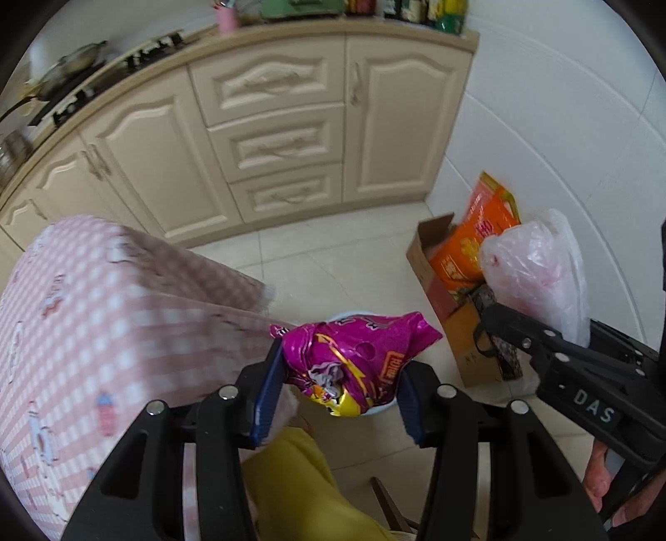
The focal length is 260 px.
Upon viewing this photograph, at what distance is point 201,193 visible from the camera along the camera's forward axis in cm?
77.6

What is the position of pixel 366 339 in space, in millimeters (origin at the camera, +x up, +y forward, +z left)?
(-24, 98, -13)

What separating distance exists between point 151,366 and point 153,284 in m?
0.081

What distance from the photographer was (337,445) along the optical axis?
0.683 m

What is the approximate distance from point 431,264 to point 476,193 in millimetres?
296

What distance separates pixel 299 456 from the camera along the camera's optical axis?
316 mm

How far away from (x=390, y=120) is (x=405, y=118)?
0.053 m

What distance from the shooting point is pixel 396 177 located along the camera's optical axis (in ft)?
3.126

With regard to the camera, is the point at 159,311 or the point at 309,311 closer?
the point at 159,311

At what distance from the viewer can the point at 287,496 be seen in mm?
243

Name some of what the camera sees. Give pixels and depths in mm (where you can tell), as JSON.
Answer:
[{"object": "pale blue bin", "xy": [381, 409]}, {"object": "orange bag", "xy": [478, 241]}, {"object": "crumpled magenta snack wrapper", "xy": [354, 357], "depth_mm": 93}, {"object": "pink checked cloth", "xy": [104, 332]}, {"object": "cardboard box", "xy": [433, 266]}]

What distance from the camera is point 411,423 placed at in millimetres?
75

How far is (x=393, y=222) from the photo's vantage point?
1078 millimetres

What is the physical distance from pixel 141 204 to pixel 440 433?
102.4 centimetres

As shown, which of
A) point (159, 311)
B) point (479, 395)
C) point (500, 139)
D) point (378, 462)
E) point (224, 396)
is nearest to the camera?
point (224, 396)

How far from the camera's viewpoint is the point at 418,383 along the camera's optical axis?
8.3cm

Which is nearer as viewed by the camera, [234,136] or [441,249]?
[234,136]

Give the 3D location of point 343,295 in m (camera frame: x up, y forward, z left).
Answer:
(-0.061, 0.925, -0.030)
